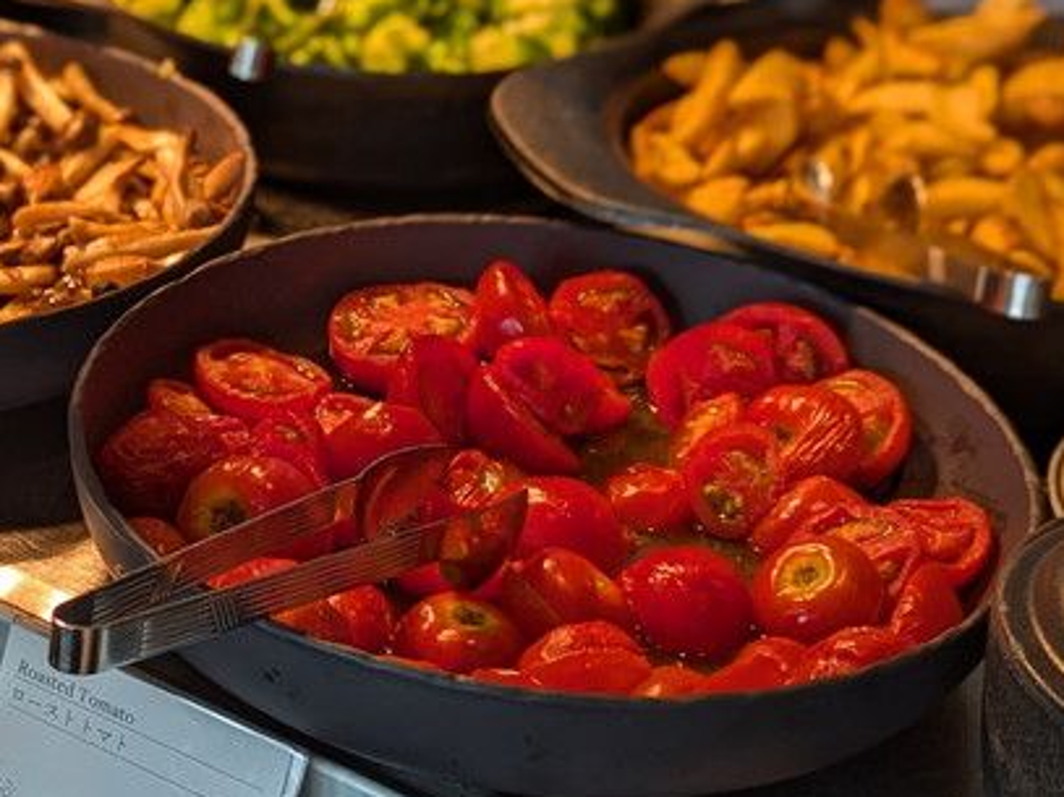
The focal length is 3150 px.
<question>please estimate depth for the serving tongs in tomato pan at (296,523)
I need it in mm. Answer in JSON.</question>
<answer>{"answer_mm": 888}</answer>
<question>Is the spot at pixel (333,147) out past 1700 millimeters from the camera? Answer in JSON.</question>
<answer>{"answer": false}</answer>
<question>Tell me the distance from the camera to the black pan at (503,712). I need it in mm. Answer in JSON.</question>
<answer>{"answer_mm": 831}</answer>
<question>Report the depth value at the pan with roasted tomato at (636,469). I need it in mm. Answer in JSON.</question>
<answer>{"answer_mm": 976}</answer>
